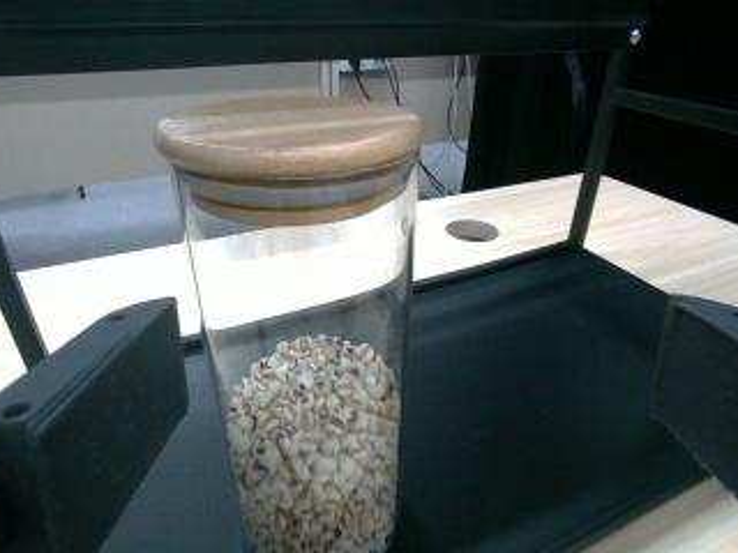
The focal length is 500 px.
> How far away does the black shelf near <536, 392> sit from the point where this was shot in cm? Leave out the unit.
28.3
> Find the real distance, not the image one, between the surface at <446, 111> and the black shelf near <536, 392>. Report lengths in cm. Leave out the unit.
196.9
> So how far away from us is the surface at <723, 381> in this picture in cm? Leave out the unit.
7.6
> What is the true 3D distance from the surface at <674, 471> to the surface at <732, 427> in cm? Leave out the unit.
19.5
> distance camera the surface at <732, 427>
Report lengths in cm. Leave out the unit.
7.5
> Relative to the camera, is the surface at <697, 229> nearer than the surface at <35, 293>?
no
